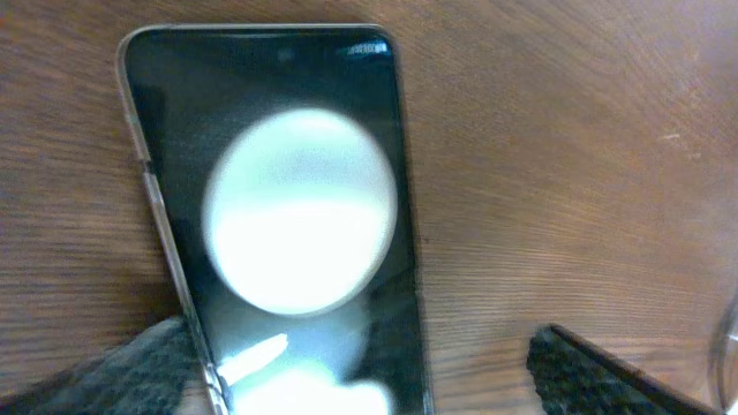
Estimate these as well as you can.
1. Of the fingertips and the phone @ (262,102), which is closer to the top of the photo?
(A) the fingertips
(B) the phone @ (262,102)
B
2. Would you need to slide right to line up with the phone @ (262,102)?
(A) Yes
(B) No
B
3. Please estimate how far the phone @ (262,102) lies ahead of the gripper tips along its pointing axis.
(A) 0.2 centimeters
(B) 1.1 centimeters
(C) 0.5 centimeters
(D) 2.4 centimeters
D
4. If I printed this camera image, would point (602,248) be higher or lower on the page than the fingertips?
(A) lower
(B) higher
B
